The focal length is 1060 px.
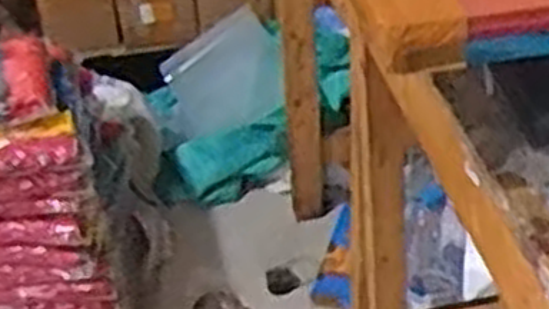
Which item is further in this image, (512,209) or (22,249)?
(22,249)

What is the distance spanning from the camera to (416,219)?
1456 millimetres

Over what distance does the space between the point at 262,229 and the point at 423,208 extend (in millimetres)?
471

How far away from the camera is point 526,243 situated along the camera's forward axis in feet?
2.223

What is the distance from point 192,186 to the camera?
1895 millimetres

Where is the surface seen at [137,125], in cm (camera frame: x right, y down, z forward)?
(-21.8, -4.7, 170.2)

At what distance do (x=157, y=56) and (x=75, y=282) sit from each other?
0.732 meters

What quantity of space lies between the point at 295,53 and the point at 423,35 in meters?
1.080

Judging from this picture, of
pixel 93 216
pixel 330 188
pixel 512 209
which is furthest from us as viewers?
pixel 330 188

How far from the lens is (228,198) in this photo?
191.4 cm

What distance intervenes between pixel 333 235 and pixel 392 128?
618 millimetres

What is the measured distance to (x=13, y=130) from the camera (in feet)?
4.460

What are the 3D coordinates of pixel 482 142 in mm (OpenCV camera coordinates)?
(149, -9, 761)

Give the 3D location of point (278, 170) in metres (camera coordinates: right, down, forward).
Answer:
(0.006, 0.029, 1.884)

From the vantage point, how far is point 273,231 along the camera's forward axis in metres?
1.828

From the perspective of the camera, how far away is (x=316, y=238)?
1.820 metres

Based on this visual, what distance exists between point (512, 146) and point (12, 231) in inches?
32.93

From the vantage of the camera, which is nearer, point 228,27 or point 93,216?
point 93,216

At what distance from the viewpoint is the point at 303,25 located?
1680mm

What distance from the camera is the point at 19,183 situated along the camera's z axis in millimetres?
1350

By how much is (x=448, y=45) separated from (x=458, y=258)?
3.002 feet

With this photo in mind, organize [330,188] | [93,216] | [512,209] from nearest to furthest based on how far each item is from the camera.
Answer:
[512,209] < [93,216] < [330,188]
